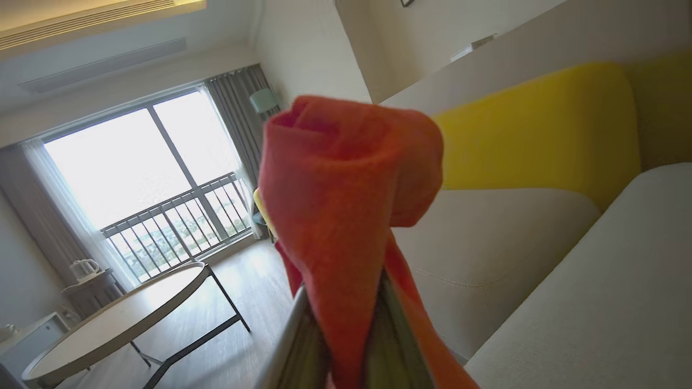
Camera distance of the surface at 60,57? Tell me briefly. 2.29 m, roughly.
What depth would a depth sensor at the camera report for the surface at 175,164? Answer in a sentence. The camera is 3.34 m from the surface at 175,164.
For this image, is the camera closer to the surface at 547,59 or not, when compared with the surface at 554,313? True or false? False.
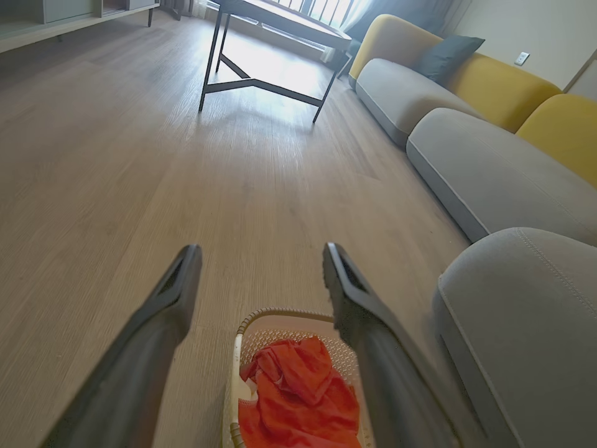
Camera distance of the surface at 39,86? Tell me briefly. 1.01 m, roughly.
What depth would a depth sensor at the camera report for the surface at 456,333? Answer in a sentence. The camera is 0.71 m from the surface at 456,333.
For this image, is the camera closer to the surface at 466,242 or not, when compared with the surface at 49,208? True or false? False.
